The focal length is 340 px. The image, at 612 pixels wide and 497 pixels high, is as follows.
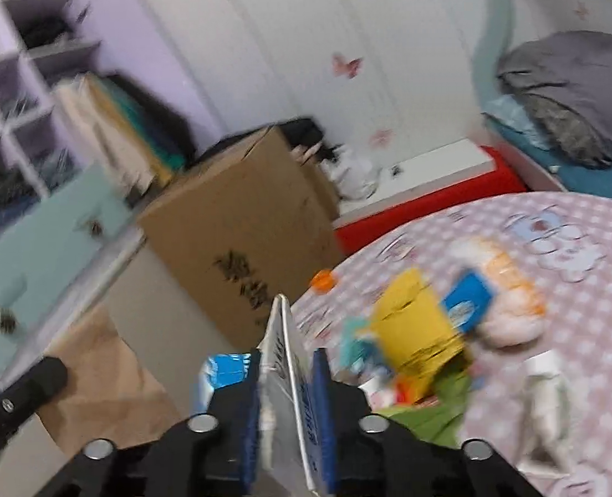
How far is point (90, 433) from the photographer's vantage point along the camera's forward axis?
0.421 ft

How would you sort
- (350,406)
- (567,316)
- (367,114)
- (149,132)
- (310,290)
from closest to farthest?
(350,406) → (567,316) → (310,290) → (149,132) → (367,114)

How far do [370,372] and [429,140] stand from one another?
1.367 meters

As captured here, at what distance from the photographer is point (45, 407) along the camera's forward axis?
0.117 m

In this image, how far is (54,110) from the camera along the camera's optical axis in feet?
2.872

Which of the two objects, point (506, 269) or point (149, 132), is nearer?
point (506, 269)

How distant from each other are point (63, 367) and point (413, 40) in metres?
1.498

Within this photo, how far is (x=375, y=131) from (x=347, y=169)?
277 millimetres

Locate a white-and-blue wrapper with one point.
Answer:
[287, 375]

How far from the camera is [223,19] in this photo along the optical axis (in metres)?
1.188

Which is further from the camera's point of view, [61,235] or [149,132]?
[149,132]

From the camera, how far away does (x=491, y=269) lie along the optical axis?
0.260 metres

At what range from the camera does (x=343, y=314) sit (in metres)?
0.373

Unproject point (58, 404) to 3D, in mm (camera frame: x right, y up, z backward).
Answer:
(-121, -75, -122)

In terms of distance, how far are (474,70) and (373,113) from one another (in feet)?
1.626

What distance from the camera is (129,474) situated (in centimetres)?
5.7

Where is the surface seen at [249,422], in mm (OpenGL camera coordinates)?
(-14, -44, -77)

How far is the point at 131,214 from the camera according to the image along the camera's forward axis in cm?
107.6
